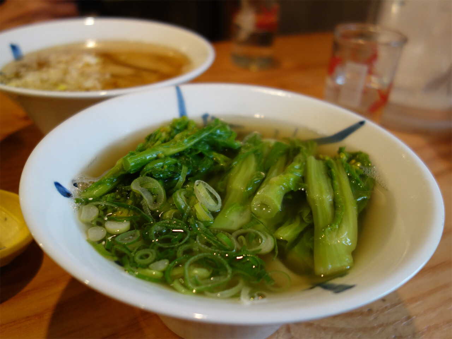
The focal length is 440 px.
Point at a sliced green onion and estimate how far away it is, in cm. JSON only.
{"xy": [208, 265], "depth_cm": 21.6}
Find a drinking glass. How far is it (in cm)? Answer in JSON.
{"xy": [363, 67], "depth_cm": 37.5}
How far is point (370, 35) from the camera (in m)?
0.401
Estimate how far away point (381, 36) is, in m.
0.389
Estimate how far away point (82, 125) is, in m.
0.250
